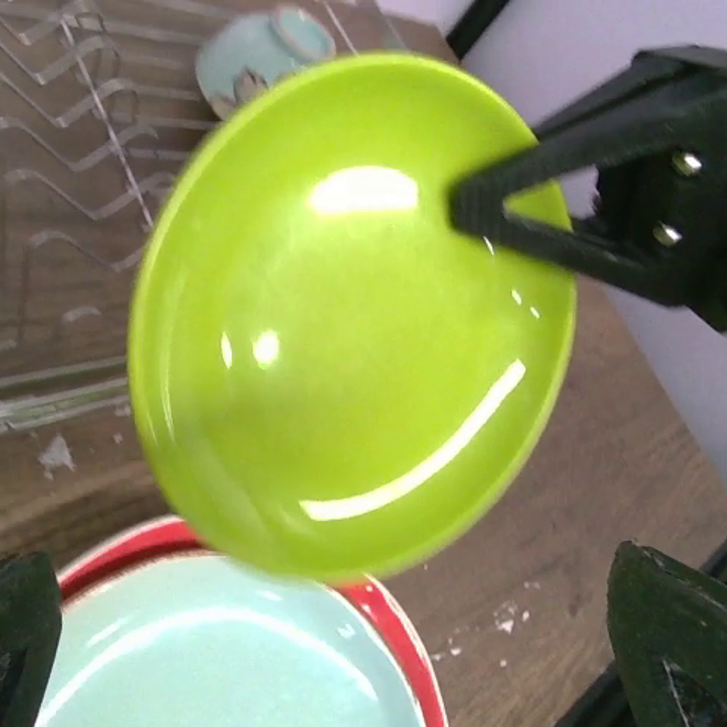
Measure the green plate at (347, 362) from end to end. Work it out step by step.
Actual span ≈ 14.4 cm
Edge pixels: (261, 567), (446, 65)
Span in pixels = √((446 - 261)² + (567 - 65)²) = 535 px
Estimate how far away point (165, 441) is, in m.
0.146
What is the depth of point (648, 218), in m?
0.178
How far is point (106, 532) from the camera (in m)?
0.290
